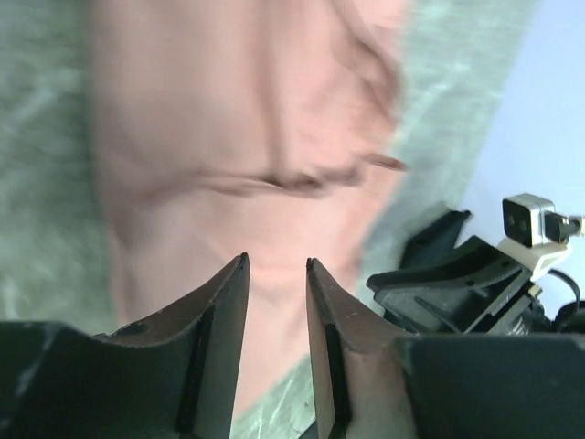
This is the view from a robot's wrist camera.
> What depth would a depth sensor at the camera report for point 230,58 (centimetres)? Leave out the unit.
16.9
> need distance point 58,209 to point 569,157
Use centimetres. Leave out the unit.
72.3
> Say the depth of point 569,157. Use centimetres. Leave out the unit.
59.0
> Between point 111,217 and point 415,236, which is nearer the lens?
point 111,217
> Is the separation between point 74,138 and the camera under 7 centimetres?
no
> I'd like the distance from the camera to point 445,322. Use centimetres. Leave out the unit.
30.8
